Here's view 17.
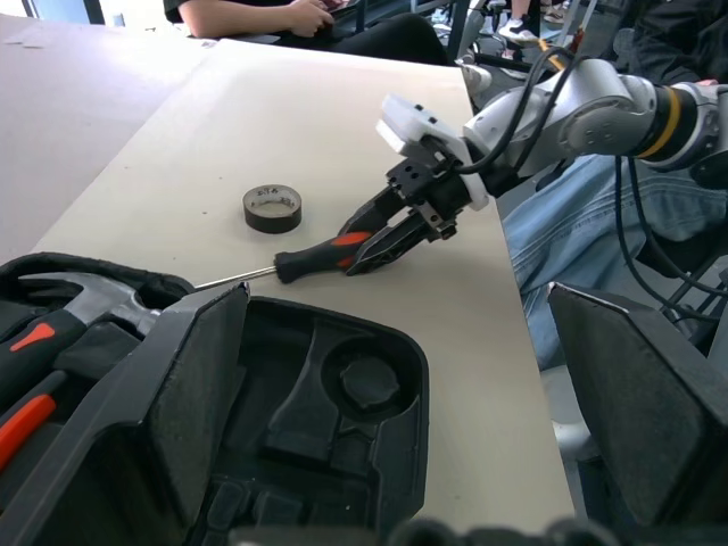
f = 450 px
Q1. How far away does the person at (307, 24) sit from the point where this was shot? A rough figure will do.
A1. Roughly 108 cm

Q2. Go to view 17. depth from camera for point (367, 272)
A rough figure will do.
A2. Roughly 36 cm

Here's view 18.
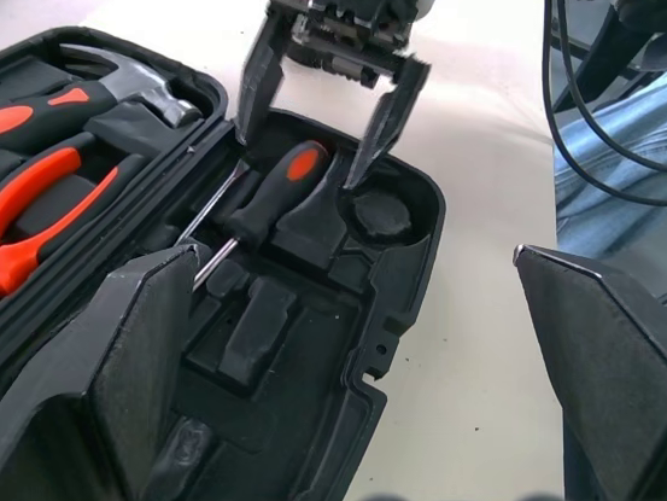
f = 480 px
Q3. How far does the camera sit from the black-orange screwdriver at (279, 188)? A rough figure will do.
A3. Roughly 26 cm

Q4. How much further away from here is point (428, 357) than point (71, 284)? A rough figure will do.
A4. Roughly 5 cm

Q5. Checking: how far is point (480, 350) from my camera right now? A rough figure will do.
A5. Roughly 26 cm

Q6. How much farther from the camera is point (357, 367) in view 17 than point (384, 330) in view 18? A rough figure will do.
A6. 5 cm

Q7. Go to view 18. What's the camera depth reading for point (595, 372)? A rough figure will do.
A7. Roughly 8 cm

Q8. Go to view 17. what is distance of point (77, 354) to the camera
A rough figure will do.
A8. Roughly 25 cm

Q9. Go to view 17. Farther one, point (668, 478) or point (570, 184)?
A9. Point (570, 184)

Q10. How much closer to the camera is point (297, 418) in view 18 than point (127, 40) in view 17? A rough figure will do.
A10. 47 cm

